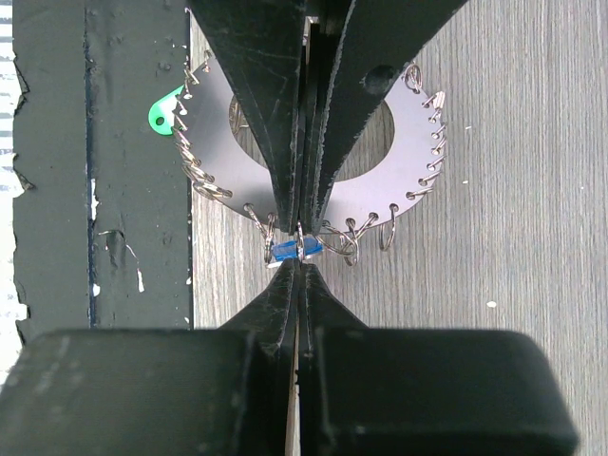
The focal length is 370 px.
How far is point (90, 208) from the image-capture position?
0.224 m

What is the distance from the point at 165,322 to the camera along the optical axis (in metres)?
0.229

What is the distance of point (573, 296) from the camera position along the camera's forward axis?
0.239 m

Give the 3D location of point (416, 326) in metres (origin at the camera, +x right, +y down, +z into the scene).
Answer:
(0.070, 0.063, 0.235)

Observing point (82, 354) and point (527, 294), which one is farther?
point (527, 294)

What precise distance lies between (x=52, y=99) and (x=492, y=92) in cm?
27.1

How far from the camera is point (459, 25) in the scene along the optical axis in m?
0.233

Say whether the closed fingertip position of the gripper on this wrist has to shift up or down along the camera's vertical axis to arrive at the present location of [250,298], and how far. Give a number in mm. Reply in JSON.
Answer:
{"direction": "down", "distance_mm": 26}

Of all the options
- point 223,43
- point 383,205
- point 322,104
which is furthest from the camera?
point 383,205

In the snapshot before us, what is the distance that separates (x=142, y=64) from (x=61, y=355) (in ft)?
0.766

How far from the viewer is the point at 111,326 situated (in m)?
0.227

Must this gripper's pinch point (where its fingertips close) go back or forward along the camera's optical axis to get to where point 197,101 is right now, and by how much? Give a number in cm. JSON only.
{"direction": "forward", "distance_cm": 2.9}

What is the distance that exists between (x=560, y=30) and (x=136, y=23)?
266 millimetres

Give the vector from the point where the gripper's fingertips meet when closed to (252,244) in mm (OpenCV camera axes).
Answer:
(-30, -7, 81)

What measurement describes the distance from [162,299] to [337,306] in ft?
0.538

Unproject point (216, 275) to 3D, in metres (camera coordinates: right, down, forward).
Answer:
(-0.055, 0.029, 0.229)

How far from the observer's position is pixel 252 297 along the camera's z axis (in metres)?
0.231

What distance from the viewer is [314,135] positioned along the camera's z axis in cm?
10.3

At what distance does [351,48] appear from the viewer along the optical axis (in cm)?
7.4

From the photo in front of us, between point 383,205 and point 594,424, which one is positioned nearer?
point 383,205

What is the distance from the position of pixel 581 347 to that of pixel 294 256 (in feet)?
0.705

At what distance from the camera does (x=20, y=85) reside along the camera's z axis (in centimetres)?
21.8

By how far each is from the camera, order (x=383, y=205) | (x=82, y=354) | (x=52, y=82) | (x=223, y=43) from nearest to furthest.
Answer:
(x=82, y=354), (x=223, y=43), (x=383, y=205), (x=52, y=82)

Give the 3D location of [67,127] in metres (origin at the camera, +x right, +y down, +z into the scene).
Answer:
(-0.143, -0.060, 0.221)

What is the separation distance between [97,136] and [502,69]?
0.256 metres

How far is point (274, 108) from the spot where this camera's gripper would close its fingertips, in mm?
75

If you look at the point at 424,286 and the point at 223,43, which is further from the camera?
the point at 424,286
